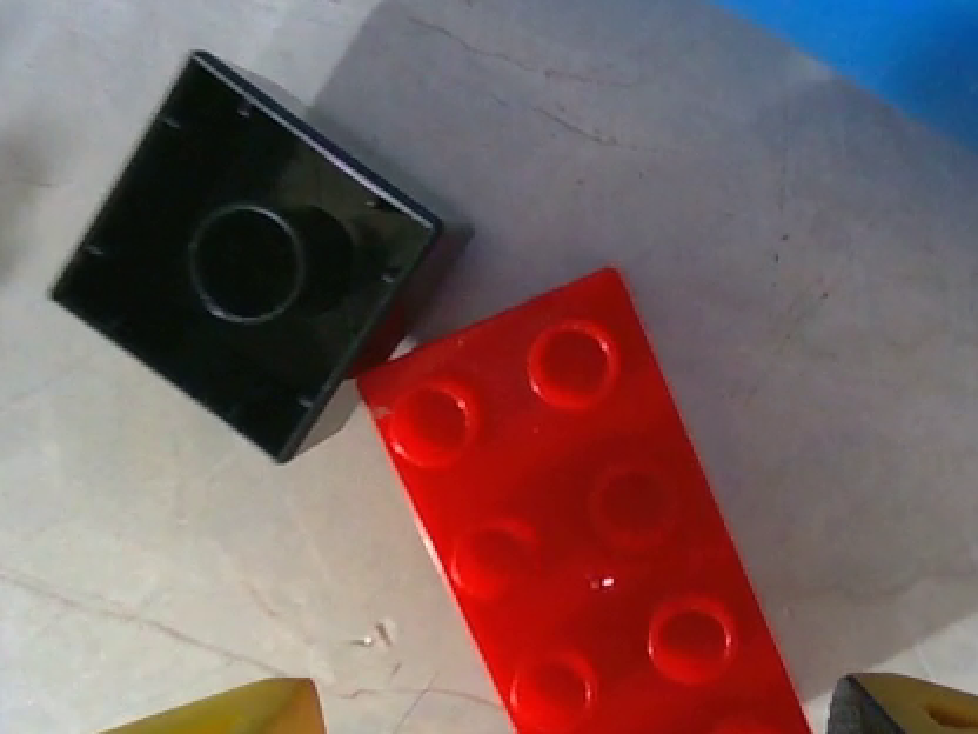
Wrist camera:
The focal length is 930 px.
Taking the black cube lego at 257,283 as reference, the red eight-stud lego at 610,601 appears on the right side in the photo.
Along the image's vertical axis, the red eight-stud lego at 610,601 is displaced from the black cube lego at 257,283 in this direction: down.
